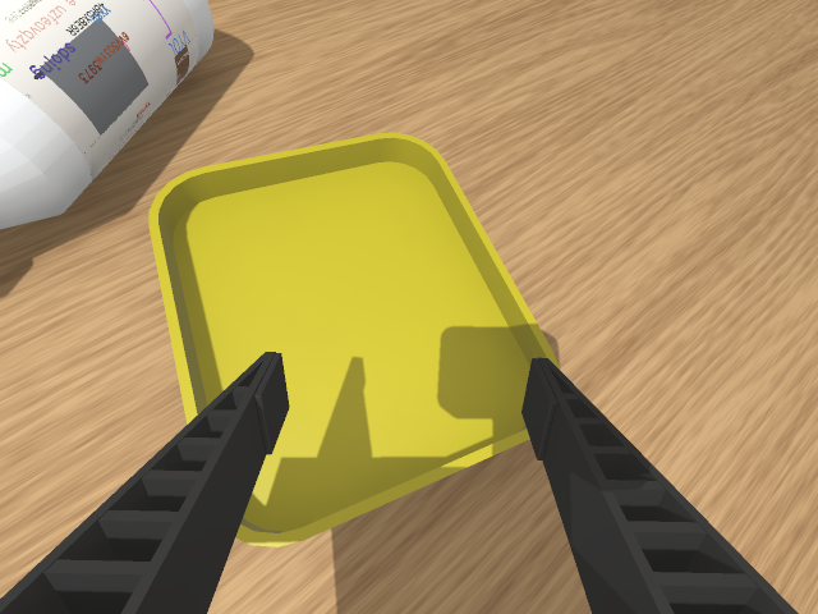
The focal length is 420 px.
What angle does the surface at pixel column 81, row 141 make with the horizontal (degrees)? 88
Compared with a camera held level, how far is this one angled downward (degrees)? 63
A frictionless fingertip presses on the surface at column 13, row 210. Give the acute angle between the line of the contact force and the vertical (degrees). 76
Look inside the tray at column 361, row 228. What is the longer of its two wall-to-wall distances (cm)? 14.6
